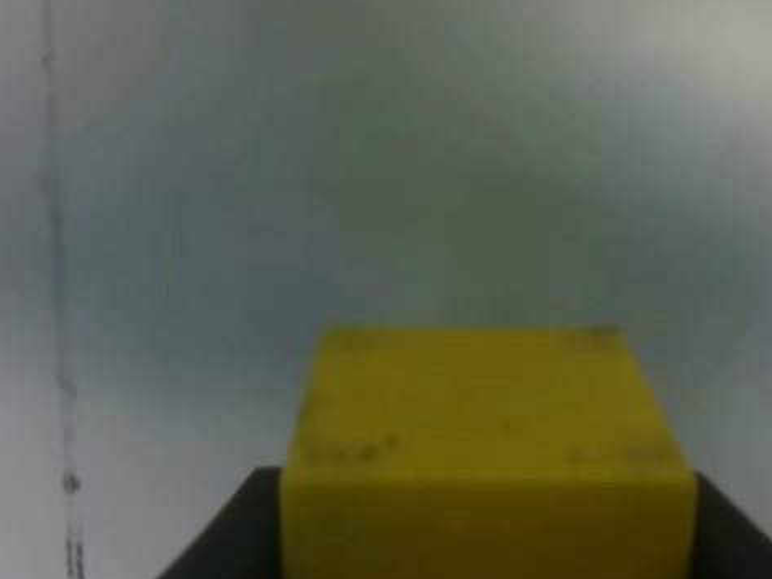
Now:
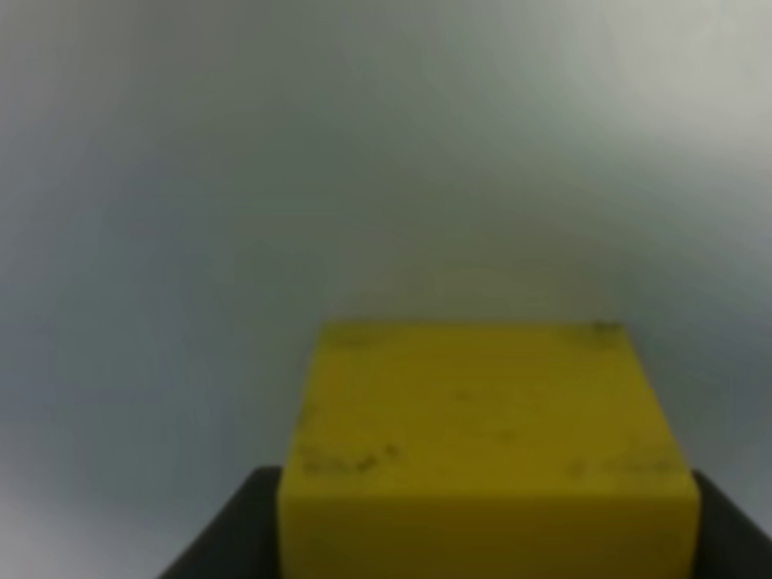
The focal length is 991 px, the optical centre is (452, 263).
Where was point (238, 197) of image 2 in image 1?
[351, 76]
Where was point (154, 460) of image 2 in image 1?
[261, 302]
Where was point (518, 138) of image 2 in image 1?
[586, 37]
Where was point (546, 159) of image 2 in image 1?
[608, 56]
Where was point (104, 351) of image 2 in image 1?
[229, 204]
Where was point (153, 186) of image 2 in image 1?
[283, 62]
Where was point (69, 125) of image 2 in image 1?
[221, 7]
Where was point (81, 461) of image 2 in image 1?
[200, 300]
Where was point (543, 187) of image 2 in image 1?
[603, 81]
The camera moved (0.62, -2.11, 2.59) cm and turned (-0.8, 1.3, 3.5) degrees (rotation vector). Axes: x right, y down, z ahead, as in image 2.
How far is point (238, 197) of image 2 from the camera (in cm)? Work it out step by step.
Match in image 1: (351, 76)
Lens distortion: small
With the camera's turn undone = (351, 76) rotated by (0.8, -1.3, -3.5) degrees = (316, 68)
Parallax in y = 68 - 197 = -129 px
Pixels from centre = 68 - 263 = -195 px
Depth = (focal length * move down - pixels from centre * move ahead) / parallax = (991 * (-2.11) - (-195) * 2.59) / (-129) = (-2091.01 - (-505.05)) / (-129) = -1585.96 / (-129) = 12.3 cm
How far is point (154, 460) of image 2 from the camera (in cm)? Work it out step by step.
Match in image 1: (261, 302)
Lens distortion: small
With the camera's turn undone = (261, 302) rotated by (0.8, -1.3, -3.5) degrees = (240, 301)
Parallax in y = 301 - 460 = -159 px
Pixels from centre = 301 - 263 = 38 px
Depth = (focal length * move down - pixels from centre * move ahead) / parallax = (991 * (-2.11) - 38 * 2.59) / (-159) = (-2091.01 - 98.42) / (-159) = -2189.43 / (-159) = 13.8 cm
